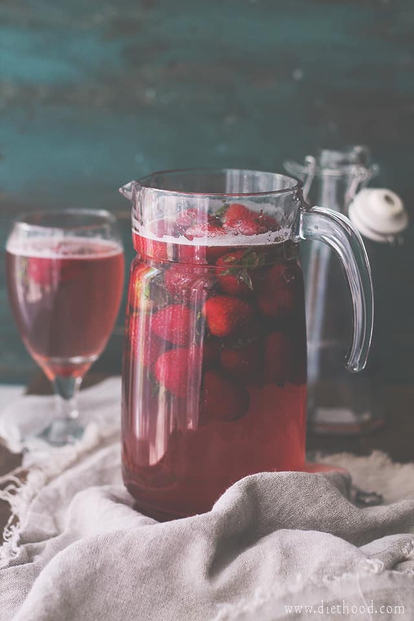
1. Straight-line distance, the strawberry at column 246, row 220 to the glass pitcher at column 221, row 332? Report lengths in cm.
7.4
2. I'm checking: the white ceramic stopper further than 47 centimeters from the camera?
yep
3. Of the two, the glass bottle and the glass pitcher, which is closest to the camera?
glass pitcher
